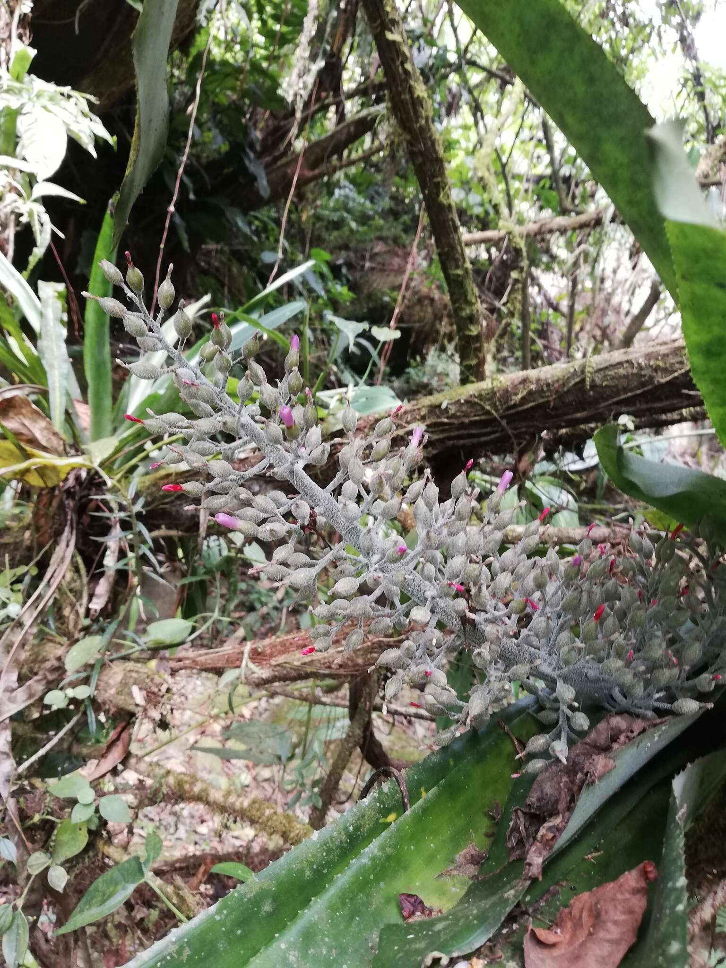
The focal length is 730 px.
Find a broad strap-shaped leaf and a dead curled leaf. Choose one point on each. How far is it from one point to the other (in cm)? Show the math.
Broad strap-shaped leaf: at (99, 337), depth ≈ 109.6 cm
Dead curled leaf: at (566, 789), depth ≈ 57.3 cm
Difference across the image ≈ 72.6 cm
Depth difference = 109.6 - 57.3 = 52.3 cm
Distance = √(difference across the image² + depth difference²) = √(72.6² + 52.3²) = 89.5 cm
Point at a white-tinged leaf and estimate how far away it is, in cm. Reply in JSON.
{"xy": [53, 350], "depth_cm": 105.9}
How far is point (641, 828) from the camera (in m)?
0.584
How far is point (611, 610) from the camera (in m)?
0.627
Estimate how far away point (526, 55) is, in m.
0.586
